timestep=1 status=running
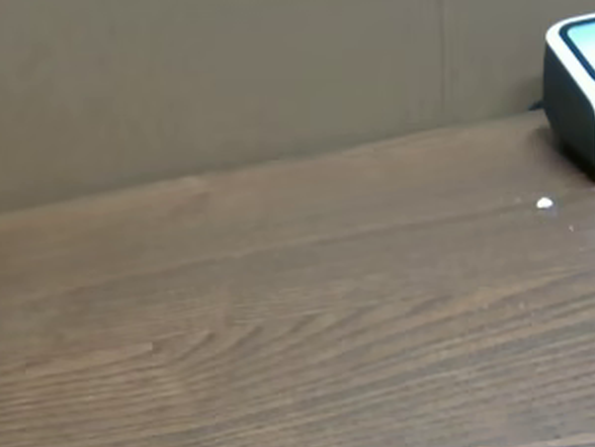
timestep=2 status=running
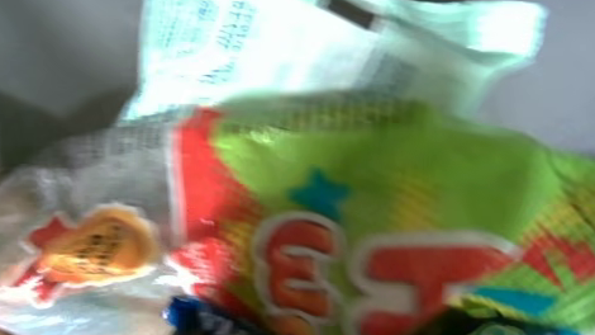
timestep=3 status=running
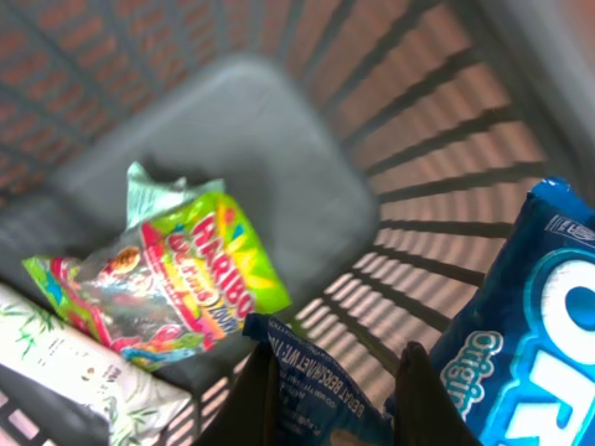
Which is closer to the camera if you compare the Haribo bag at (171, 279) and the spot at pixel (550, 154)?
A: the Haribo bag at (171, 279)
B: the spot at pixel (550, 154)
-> B
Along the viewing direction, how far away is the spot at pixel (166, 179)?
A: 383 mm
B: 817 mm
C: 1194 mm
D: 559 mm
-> A
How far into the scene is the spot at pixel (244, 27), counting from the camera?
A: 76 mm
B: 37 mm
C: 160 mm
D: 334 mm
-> D
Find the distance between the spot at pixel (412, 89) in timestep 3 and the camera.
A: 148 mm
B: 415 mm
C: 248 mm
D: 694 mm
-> C
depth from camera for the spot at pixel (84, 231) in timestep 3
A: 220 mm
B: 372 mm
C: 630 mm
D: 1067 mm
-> B
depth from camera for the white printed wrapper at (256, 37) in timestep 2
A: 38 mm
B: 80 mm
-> B
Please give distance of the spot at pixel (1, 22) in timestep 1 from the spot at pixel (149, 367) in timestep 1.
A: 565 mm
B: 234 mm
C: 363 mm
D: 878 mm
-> C
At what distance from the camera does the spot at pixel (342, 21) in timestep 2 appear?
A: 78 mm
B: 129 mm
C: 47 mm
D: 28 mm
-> A
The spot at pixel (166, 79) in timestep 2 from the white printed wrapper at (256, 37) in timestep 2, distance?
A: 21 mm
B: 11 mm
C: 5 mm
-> A
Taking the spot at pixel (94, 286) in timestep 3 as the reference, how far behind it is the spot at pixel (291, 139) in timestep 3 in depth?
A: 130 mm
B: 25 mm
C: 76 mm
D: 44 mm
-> C
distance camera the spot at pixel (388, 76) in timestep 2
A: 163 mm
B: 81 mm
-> B
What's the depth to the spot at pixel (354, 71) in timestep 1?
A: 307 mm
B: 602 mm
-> B
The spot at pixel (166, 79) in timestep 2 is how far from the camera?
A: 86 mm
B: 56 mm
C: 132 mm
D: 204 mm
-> A
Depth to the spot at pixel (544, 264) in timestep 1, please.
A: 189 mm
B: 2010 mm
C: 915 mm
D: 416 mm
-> D
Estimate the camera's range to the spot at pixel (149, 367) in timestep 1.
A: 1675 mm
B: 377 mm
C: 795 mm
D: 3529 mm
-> B
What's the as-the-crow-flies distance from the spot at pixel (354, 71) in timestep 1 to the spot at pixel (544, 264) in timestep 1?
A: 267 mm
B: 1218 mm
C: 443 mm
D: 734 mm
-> A
